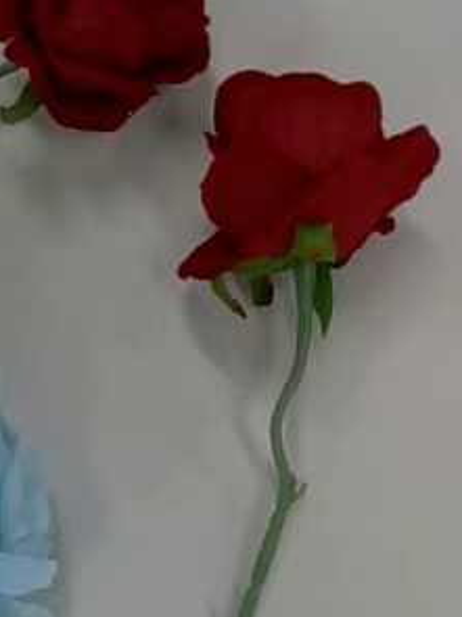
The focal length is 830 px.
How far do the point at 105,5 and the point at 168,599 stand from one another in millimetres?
219

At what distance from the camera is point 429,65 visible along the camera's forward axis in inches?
13.59

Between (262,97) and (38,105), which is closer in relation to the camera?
(262,97)

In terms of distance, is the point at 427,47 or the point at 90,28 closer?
the point at 90,28

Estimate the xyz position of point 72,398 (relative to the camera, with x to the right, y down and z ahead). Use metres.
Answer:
(-0.064, 0.037, 0.329)

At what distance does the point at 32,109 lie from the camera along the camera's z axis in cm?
34.2

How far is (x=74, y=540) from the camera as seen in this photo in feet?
1.031

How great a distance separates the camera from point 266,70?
355 mm

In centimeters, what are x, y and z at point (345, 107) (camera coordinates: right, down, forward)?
(3.8, -6.6, 28.0)

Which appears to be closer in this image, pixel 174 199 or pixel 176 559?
pixel 176 559

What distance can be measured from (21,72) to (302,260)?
0.166 m

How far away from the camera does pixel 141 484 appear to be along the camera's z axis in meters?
0.317

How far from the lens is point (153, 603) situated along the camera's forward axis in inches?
11.97

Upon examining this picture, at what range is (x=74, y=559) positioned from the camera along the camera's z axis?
1.025 ft

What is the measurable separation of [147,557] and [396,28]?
23.8 cm

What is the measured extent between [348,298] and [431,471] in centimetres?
7.4

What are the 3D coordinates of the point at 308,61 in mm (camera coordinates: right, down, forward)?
(32, -102, 353)

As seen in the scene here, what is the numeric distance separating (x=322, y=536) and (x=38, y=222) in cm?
17.4

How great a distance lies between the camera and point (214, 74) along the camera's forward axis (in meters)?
0.358

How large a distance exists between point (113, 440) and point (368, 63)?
0.610 feet

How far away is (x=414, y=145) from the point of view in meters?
0.284
